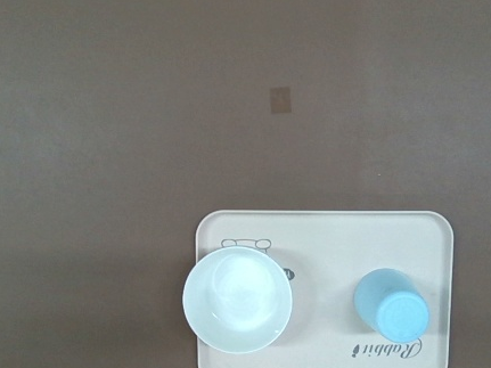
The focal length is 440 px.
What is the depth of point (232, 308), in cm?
52.2
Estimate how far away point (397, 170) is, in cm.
52.3
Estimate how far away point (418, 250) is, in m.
0.530
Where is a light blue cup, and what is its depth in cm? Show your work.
Position in the image: (389, 303)
Endpoints: (371, 327), (412, 285)
Span in the image = √((412 − 371)² + (327 − 285)²) = 59 px
Actual span ≈ 6.2 cm
Depth = focal length × actual span / span in the image = 440 × 6.2 / 59 = 46.2 cm
